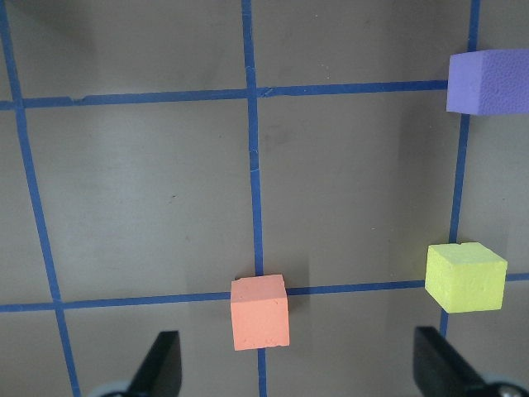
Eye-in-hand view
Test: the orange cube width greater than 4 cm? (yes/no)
Yes.
